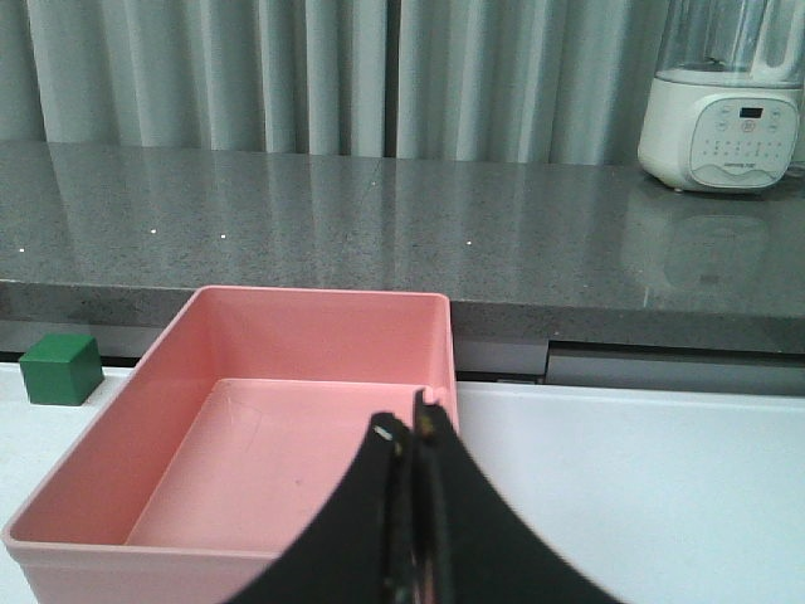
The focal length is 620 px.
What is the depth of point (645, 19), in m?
1.108
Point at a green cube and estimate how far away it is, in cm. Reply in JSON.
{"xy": [63, 371], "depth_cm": 57.1}
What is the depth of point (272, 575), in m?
0.067
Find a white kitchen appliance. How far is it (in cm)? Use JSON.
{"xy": [722, 112], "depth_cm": 90.6}
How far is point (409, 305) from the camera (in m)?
0.590
